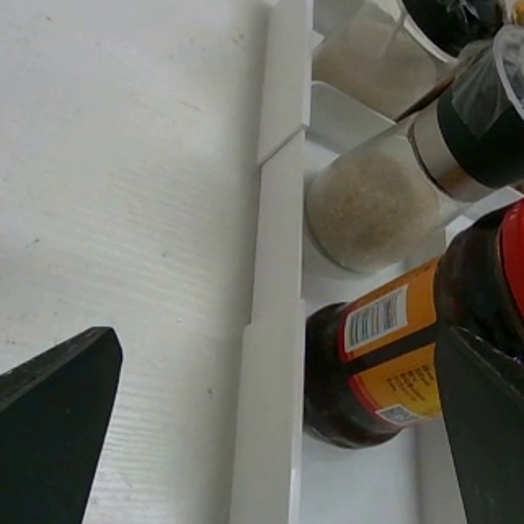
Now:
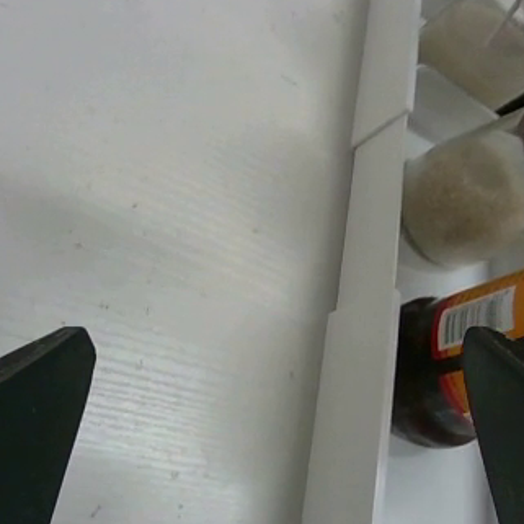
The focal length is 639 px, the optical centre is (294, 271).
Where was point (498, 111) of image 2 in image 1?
[396, 119]
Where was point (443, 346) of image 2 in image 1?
[349, 349]
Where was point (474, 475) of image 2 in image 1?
[403, 471]
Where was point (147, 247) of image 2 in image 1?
[52, 280]
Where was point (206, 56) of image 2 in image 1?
[103, 89]
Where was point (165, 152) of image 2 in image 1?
[66, 186]
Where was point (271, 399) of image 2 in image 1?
[190, 417]
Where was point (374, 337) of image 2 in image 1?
[284, 346]
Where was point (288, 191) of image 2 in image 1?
[195, 213]
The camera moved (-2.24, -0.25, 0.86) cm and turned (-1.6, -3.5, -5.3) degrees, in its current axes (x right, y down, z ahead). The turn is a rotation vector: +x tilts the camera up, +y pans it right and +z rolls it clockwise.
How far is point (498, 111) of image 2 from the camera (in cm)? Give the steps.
Match in image 1: (396, 119)
Lens distortion: small
Corrected for the turn = (396, 119) rotated by (1.6, 3.5, 5.3) degrees = (452, 110)
Parallax in x = 452 - 498 = -46 px
Pixels from centre = 452 - 294 = 158 px
Depth = (focal length * move right - pixels from centre * move ahead) / parallax = (639 * (-2.24) - 158 * 0.86) / (-46) = (-1431.36 - 135.88) / (-46) = -1567.24 / (-46) = 34.1 cm
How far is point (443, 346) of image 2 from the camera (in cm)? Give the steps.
Match in image 1: (349, 349)
Lens distortion: small
Corrected for the turn = (349, 349) rotated by (1.6, 3.5, 5.3) degrees = (382, 338)
Parallax in x = 382 - 443 = -61 px
Pixels from centre = 382 - 294 = 88 px
Depth = (focal length * move right - pixels from centre * move ahead) / parallax = (639 * (-2.24) - 88 * 0.86) / (-61) = (-1431.36 - 75.68) / (-61) = -1507.04 / (-61) = 24.7 cm
